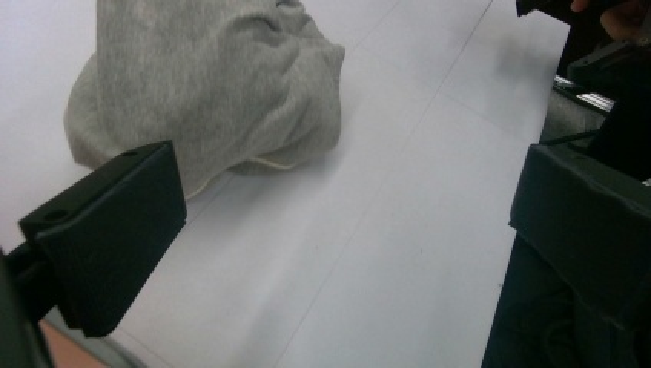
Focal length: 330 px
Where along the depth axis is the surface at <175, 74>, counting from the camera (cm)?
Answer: 15.9 cm
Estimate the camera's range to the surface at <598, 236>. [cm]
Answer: 6.7 cm
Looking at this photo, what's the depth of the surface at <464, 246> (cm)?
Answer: 24.5 cm
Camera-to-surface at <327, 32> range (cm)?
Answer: 33.7 cm
